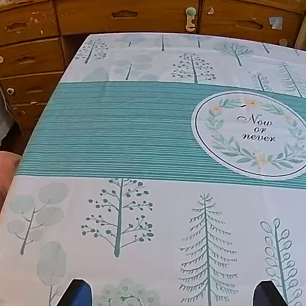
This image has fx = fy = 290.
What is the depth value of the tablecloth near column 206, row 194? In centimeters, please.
34.1 cm.

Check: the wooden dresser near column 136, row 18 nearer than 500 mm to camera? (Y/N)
N.

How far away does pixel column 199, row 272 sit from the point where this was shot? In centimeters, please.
27.3 cm.

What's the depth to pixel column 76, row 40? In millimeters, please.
988 mm.

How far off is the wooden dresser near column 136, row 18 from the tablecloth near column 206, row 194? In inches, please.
29.9 in.

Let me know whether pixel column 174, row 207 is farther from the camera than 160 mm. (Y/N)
Y.

